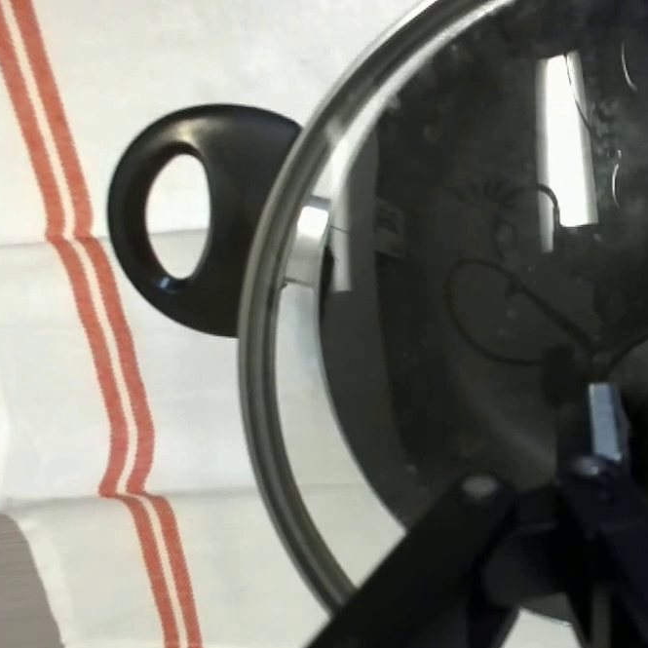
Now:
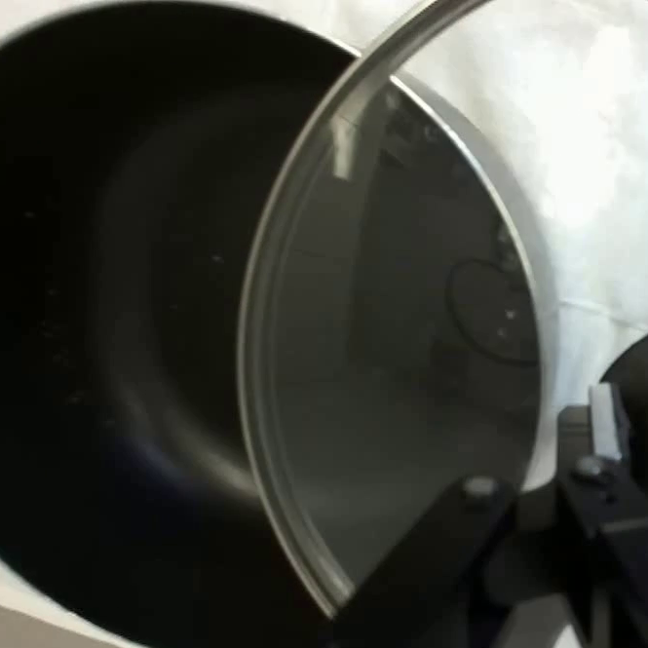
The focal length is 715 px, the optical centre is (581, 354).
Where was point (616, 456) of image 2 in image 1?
on the gripper
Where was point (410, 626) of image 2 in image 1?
on the gripper
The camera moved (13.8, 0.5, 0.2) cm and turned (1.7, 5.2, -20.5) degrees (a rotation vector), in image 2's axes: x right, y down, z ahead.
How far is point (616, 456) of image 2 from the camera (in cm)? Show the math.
Match in image 1: it moves with the camera, so can't triangulate
Depth by eye: about 13.1 cm
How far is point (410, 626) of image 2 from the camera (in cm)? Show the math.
Match in image 1: it moves with the camera, so can't triangulate
Depth by eye: about 8.8 cm
